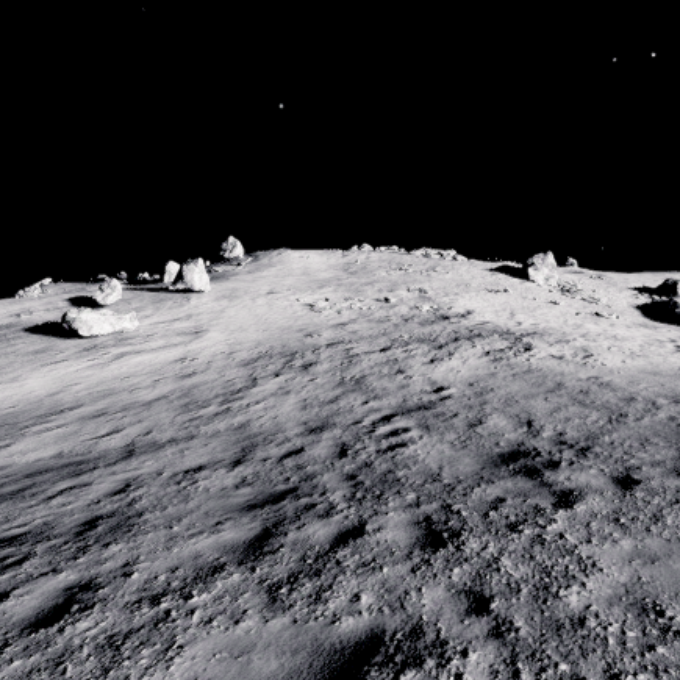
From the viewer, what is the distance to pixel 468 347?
66.3 ft

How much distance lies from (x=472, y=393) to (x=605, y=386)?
3.46 metres

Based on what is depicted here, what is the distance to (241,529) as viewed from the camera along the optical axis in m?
6.58

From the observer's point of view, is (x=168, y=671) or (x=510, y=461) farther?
(x=510, y=461)

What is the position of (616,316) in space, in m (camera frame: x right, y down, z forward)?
(20.93, -1.65, 38.98)

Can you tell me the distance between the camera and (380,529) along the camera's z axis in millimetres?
6218

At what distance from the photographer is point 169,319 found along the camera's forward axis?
2950 cm

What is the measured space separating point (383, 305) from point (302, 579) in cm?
3144

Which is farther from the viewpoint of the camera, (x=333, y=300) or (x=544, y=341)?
(x=333, y=300)

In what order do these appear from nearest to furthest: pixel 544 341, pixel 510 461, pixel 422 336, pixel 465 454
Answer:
pixel 510 461 < pixel 465 454 < pixel 544 341 < pixel 422 336

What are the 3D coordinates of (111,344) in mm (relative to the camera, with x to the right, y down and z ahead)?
(-11276, 282, 24293)

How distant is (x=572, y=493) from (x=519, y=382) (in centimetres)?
822

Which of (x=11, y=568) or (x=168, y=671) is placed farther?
(x=11, y=568)

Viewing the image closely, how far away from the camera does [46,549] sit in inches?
252

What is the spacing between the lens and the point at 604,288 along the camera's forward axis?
52871mm

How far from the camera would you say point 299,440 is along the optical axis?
36.0 feet

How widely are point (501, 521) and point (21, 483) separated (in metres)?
9.05

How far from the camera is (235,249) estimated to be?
66.3 meters

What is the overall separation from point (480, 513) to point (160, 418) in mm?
10116

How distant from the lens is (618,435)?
9.65m

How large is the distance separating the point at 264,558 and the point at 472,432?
614 centimetres

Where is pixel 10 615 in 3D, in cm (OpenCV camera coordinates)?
(-335, 280, 477)

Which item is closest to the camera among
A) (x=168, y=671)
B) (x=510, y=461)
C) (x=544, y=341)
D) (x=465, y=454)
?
(x=168, y=671)
